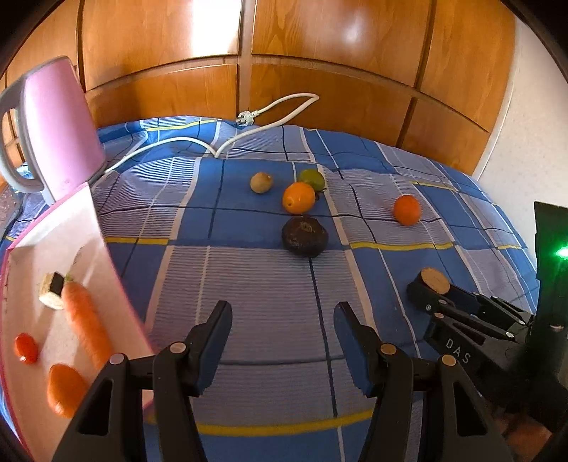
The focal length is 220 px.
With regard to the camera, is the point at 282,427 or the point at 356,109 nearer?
the point at 282,427

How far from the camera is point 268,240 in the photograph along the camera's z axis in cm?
20.8

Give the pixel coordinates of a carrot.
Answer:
(87, 322)

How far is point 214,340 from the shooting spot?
84 mm

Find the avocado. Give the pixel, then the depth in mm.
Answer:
(304, 236), 190 mm

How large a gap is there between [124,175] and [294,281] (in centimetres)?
29.1

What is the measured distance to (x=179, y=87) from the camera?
0.31 m

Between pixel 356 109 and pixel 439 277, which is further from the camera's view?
pixel 356 109

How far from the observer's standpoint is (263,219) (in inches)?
8.90

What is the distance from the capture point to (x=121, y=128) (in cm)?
31.4

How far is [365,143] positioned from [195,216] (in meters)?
0.36

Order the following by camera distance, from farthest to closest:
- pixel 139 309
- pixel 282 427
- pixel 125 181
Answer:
pixel 125 181
pixel 139 309
pixel 282 427

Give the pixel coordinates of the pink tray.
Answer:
(103, 249)

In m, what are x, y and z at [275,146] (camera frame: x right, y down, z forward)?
(-0.010, -0.170, 0.341)

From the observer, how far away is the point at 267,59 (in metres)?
0.30

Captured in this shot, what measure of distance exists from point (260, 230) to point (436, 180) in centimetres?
40.2

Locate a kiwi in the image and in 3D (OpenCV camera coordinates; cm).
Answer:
(261,182), at (-2.3, -7.6, 24.5)

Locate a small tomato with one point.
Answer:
(25, 348)

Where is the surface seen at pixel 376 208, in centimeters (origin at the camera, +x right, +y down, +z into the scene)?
(12.4, -5.1, 26.2)

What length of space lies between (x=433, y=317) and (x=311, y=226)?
5.15 inches

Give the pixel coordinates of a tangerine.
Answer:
(406, 210)

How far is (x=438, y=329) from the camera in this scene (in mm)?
97

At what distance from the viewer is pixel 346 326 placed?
94mm
